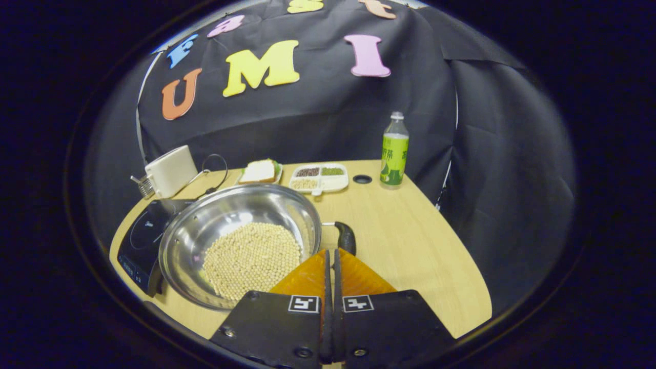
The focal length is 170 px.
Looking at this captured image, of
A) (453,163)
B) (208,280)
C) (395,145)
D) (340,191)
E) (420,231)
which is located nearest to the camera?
(208,280)

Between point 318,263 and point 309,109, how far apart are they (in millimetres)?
662

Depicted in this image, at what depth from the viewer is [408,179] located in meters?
0.45

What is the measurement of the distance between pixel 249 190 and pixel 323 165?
28.7 cm

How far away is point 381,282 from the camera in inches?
3.41

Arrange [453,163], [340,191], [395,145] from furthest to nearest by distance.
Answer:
1. [453,163]
2. [340,191]
3. [395,145]

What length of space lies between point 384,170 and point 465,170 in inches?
20.27

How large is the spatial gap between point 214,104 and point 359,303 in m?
0.90

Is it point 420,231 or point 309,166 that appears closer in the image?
point 420,231

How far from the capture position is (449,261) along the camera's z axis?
19.3cm

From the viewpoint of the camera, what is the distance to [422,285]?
169 mm

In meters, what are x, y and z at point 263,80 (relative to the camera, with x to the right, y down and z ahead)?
(-0.288, -0.536, 0.529)

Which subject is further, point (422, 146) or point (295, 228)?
point (422, 146)

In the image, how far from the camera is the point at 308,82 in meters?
0.55

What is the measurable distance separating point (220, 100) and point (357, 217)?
0.81 meters

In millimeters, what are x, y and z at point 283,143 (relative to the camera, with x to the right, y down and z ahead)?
(-199, -225, 679)

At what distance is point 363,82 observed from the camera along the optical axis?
54.1 centimetres

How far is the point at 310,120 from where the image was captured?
634mm

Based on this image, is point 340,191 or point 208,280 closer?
point 208,280

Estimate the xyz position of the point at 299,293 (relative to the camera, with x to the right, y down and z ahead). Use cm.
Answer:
(-1.7, 6.9, 7.7)

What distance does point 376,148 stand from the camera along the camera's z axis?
708 mm

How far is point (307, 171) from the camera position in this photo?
1.686ft

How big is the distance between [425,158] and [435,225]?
0.55m
